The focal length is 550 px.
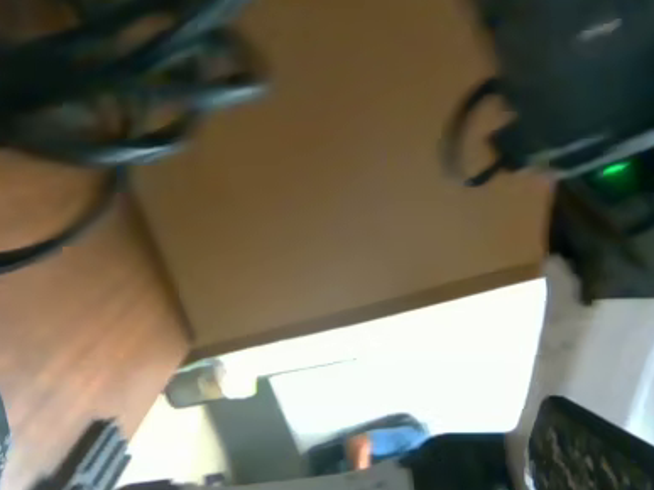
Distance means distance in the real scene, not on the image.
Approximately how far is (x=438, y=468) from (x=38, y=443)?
403 mm

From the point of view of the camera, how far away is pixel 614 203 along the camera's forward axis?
266mm

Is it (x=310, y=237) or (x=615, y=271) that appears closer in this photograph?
(x=615, y=271)

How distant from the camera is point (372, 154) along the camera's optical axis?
899 millimetres

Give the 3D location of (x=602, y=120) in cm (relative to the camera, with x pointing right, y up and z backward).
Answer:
(8.7, 4.0, -18.1)

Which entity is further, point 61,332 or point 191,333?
point 191,333

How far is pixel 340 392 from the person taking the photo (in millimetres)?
2650

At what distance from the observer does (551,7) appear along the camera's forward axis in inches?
6.47

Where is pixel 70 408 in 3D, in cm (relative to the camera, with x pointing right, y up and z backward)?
(-29.6, -18.8, -61.1)

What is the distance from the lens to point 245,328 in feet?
3.31

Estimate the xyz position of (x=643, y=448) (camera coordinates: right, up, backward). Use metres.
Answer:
(0.042, -0.027, -0.078)

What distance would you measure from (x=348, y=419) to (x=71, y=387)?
2.20 meters

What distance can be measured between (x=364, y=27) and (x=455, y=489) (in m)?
0.67

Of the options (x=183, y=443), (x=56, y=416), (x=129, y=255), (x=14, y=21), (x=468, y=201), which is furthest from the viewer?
(x=183, y=443)

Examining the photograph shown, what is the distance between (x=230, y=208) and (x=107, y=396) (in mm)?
382

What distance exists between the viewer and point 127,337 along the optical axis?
2.549ft

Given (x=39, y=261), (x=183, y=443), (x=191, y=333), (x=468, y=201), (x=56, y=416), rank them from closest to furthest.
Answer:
(x=56, y=416), (x=39, y=261), (x=468, y=201), (x=191, y=333), (x=183, y=443)

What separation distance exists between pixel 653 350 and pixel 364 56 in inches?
26.38

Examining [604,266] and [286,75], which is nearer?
[604,266]

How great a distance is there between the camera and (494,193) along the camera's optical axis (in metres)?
0.90

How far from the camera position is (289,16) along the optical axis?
0.84 metres

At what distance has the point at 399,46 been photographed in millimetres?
847

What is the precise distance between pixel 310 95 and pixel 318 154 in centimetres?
9.6
